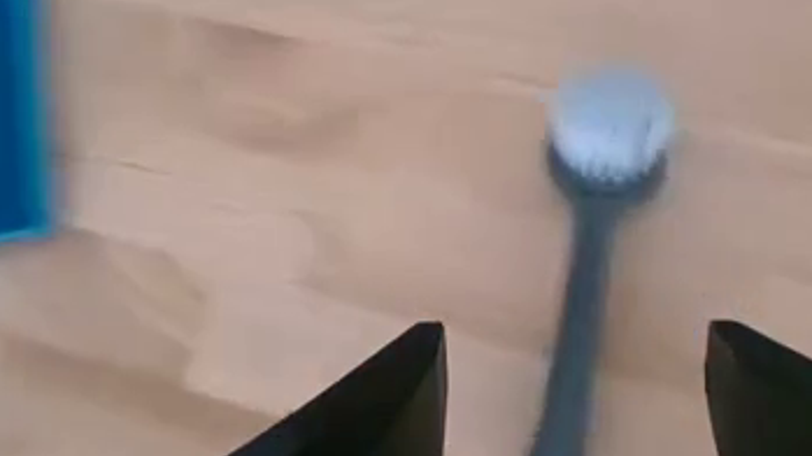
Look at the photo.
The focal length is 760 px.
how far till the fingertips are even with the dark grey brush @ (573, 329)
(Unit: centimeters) approx. 11.7 cm
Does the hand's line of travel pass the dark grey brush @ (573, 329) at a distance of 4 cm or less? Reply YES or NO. NO
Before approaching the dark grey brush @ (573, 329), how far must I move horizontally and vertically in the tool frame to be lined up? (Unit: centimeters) 0.9 cm right, 5.5 cm down
